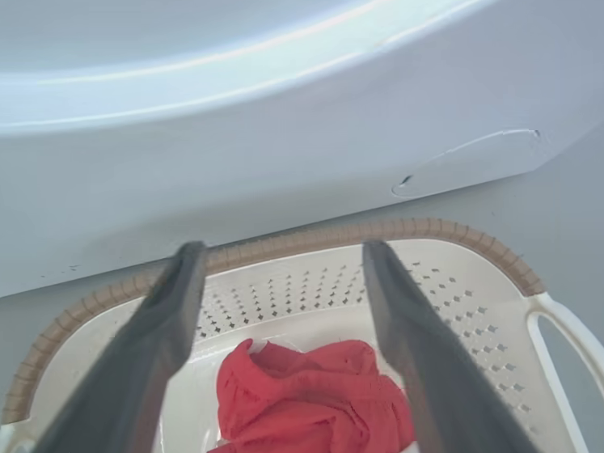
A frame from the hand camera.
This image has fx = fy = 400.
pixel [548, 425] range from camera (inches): 9.4
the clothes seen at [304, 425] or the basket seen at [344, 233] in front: basket
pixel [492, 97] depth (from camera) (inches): 8.6
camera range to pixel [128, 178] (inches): 8.2
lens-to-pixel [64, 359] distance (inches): 8.5
